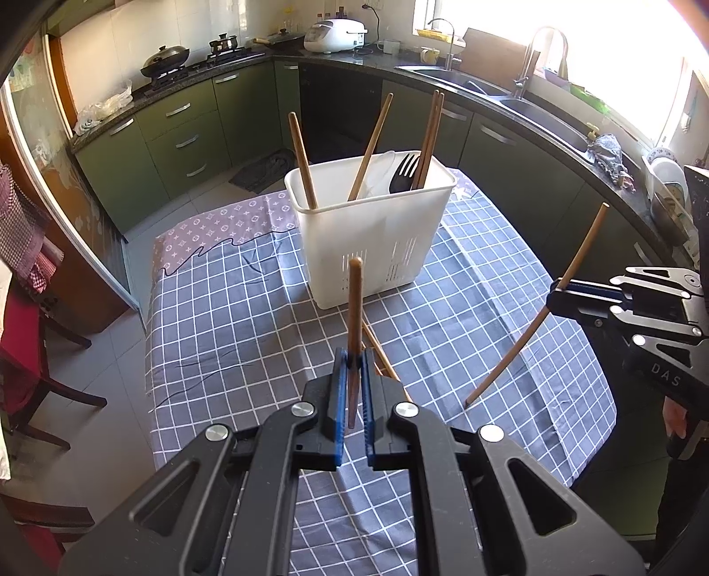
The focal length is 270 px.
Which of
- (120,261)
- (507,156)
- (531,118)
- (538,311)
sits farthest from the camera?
(120,261)

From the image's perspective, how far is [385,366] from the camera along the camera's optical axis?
28.5 cm

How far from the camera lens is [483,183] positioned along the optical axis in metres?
0.80

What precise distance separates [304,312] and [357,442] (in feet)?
0.52

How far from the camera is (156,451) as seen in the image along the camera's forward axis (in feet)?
0.70

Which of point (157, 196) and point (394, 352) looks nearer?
point (394, 352)

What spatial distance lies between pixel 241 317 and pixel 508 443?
0.31m

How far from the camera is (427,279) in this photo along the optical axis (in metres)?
0.35

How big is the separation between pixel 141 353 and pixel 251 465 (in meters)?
1.33

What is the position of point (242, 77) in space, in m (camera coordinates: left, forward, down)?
(0.634, 1.120, -1.226)

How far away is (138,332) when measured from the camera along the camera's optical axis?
100.7 centimetres

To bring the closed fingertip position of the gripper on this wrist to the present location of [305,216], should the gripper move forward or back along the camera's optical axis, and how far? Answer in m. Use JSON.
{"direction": "forward", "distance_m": 0.060}

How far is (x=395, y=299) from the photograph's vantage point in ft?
1.09

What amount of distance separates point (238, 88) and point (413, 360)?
66.81 inches

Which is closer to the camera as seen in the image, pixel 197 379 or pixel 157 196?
pixel 197 379

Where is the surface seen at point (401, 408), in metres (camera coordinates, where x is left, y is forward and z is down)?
(-0.015, 0.079, 0.037)

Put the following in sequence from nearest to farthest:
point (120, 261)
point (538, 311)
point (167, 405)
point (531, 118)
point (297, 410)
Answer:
point (297, 410)
point (167, 405)
point (538, 311)
point (531, 118)
point (120, 261)

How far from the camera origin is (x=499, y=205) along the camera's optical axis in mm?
804

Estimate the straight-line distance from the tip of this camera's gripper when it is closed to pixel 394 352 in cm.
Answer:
17.5

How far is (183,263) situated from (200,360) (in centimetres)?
16.4

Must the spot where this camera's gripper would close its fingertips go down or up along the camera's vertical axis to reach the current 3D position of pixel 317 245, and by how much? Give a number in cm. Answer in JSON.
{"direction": "up", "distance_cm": 7.1}

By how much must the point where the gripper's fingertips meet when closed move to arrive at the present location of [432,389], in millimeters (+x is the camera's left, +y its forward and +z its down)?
(-87, 142, 72)

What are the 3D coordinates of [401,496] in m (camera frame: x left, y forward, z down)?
(-0.048, 0.210, 0.203)

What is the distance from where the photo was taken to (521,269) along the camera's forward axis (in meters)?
0.37

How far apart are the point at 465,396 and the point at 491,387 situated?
36 millimetres

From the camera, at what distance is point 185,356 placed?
28.0cm

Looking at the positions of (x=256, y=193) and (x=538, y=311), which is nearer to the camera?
(x=538, y=311)
